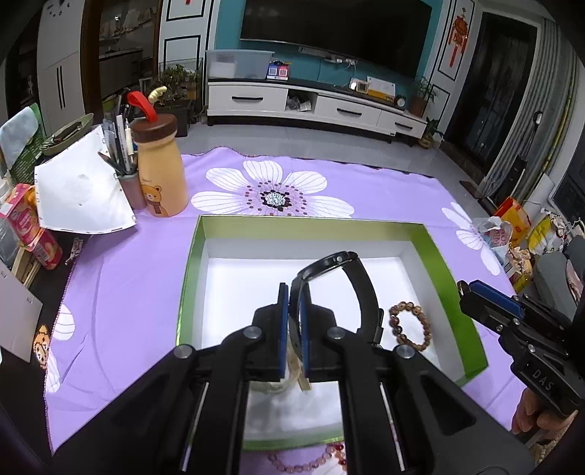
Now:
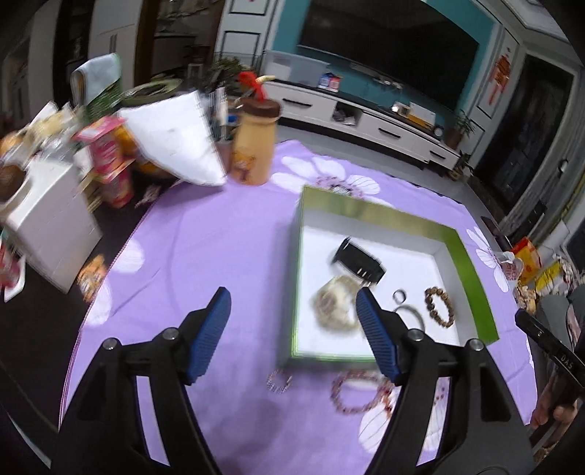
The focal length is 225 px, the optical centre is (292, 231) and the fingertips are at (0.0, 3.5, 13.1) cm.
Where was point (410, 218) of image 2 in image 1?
[359, 223]
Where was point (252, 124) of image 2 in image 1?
[147, 150]
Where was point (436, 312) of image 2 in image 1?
[404, 335]
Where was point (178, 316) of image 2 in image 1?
[108, 382]
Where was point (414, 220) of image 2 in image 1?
[365, 224]
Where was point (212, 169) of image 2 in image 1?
[121, 211]
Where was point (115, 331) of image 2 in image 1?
[67, 398]
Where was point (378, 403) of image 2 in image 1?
[329, 459]
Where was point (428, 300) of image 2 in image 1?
[393, 322]
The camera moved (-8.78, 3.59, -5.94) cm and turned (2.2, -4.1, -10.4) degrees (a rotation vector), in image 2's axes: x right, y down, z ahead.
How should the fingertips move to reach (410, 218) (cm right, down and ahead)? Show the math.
In image 1: (359, 223)
Lens distortion: too large to triangulate
Estimated depth ≈ 30.2 cm
Right of the camera ≈ 17.5 cm
Down from the camera ≈ -2.0 cm
From the fingertips = (right, down, depth) − fingertips = (17.5, -2.0, 30.2) − (0.0, 3.5, 13.1) = (17.5, -5.5, 17.1) cm
Between the fingers? no
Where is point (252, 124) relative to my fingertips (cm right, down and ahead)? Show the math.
In image 1: (147, 150)
Lens distortion: too large to triangulate
Estimated depth ≈ 30.2 cm
Right of the camera ≈ -5.8 cm
Down from the camera ≈ -15.8 cm
From the fingertips = (right, down, depth) − fingertips = (-5.8, -15.8, 30.2) − (0.0, 3.5, 13.1) = (-5.8, -19.3, 17.1) cm
Between the fingers? no
